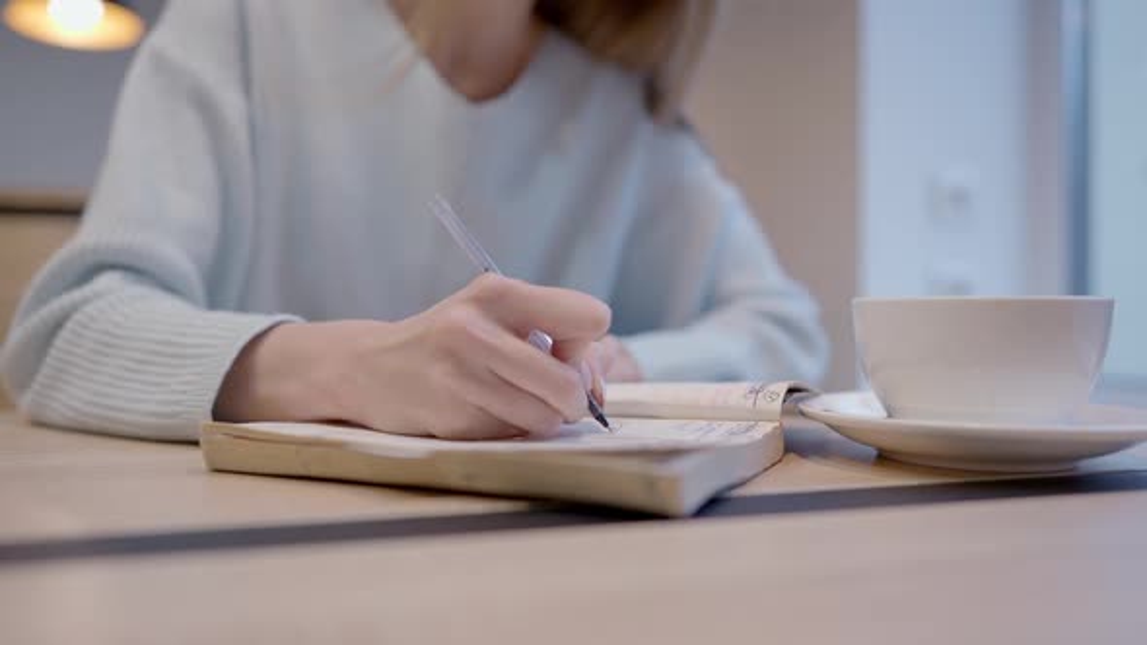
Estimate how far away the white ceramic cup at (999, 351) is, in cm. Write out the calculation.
Opposite edges: (857, 356), (1105, 356)
Real span ~ 12.3 cm
Span in pixels = 1105 - 857 = 248 px
Focal length ~ 890 px
Distance from the camera = focal length * real span / span in pixels = 890 * 12.3 / 248 = 44.1 cm
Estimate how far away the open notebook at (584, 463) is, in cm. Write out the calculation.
Opposite edges: (199, 448), (783, 448)
Real span ~ 24.4 cm
Span in pixels = 783 - 199 = 584 px
Distance from the camera = focal length * real span / span in pixels = 890 * 24.4 / 584 = 37.2 cm
